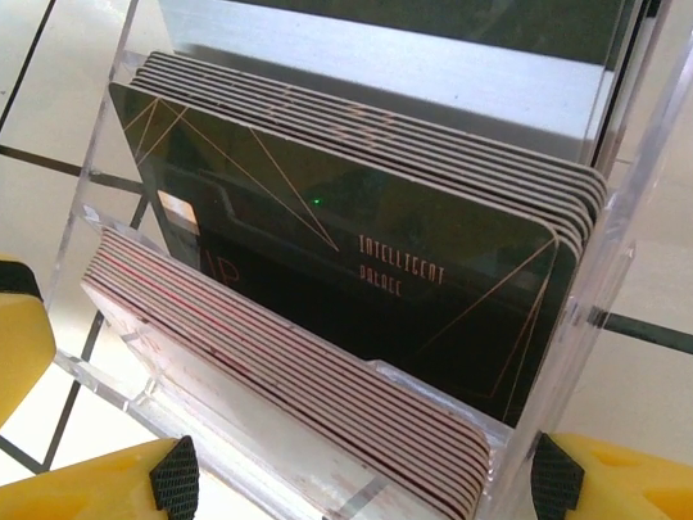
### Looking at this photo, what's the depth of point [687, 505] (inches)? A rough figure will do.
roughly 3 in

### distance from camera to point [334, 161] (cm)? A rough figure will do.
roughly 7 cm

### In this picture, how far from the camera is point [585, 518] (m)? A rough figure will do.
roughly 0.07 m

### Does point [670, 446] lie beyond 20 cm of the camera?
no

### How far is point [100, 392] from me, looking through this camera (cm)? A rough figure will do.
roughly 16 cm

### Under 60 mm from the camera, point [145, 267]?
no

